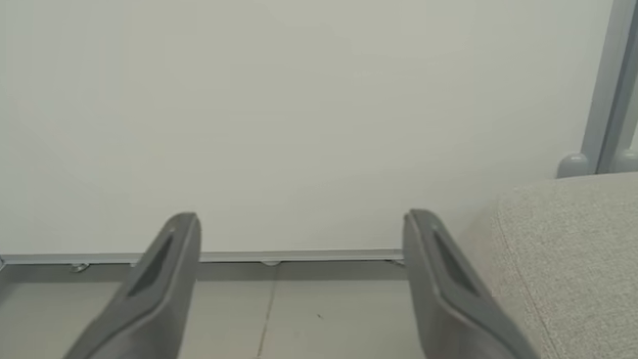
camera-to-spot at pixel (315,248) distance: 82 centimetres
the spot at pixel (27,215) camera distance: 80 centimetres
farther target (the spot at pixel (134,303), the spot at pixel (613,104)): The spot at pixel (613,104)
